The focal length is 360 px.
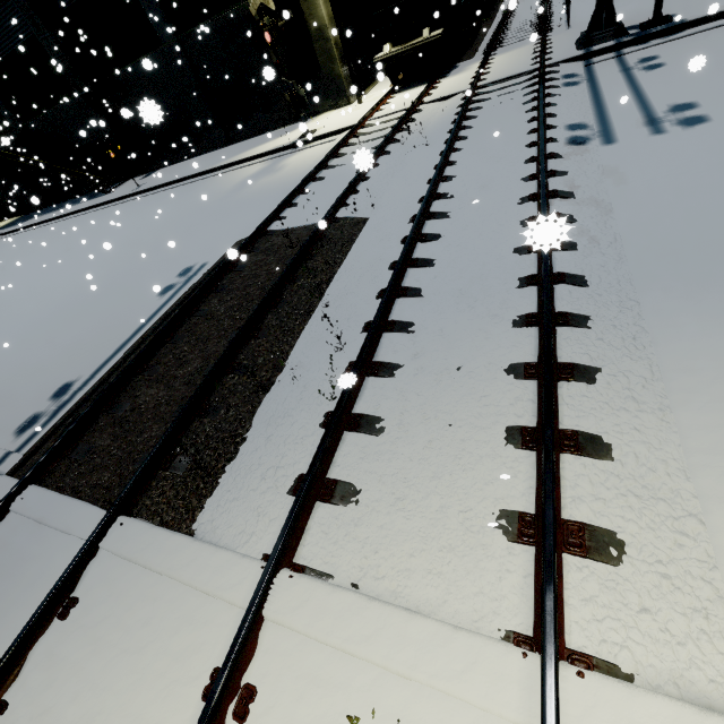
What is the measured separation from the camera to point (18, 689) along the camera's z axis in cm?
316

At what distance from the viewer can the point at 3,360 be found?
9.62m

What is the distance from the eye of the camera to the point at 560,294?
443 centimetres

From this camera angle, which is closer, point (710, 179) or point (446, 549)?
point (446, 549)

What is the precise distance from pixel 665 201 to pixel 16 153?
37554mm

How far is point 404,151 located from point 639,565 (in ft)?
36.7

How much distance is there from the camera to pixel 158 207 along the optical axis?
16.9 m

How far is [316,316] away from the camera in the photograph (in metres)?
6.05

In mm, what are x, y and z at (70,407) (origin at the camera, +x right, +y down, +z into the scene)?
(-5340, 840, 6637)

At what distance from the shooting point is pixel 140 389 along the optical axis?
6.09 meters

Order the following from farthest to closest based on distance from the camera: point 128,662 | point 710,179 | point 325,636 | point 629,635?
point 710,179, point 128,662, point 325,636, point 629,635

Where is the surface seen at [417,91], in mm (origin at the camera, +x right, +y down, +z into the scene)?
(2319, -11221, 14992)

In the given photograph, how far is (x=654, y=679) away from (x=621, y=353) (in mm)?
2677

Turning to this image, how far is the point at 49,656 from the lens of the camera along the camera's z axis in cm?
327

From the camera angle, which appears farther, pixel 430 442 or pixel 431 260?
pixel 431 260

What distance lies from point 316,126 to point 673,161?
15187mm

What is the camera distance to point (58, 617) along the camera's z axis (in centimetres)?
349

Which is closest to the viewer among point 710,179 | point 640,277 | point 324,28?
point 640,277

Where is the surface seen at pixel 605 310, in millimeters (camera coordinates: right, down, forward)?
(2770, -585, 4113)

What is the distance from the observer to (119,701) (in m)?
2.83

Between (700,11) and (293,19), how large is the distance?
14.3 metres

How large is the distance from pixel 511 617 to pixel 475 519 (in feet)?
2.22

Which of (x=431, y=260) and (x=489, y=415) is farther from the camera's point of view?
(x=431, y=260)
